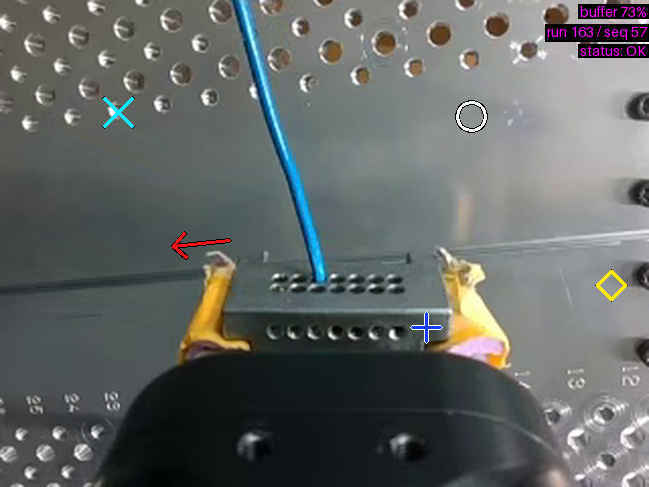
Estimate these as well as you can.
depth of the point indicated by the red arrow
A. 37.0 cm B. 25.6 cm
B

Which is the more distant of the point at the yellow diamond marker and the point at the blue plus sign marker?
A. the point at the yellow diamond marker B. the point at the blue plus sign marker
A

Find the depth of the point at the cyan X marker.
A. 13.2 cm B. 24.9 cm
B

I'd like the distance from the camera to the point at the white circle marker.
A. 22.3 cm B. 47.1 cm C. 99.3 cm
A

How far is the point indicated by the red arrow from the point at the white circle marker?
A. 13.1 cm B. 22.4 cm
A

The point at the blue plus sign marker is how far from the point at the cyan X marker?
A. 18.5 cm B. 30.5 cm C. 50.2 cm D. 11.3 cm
A

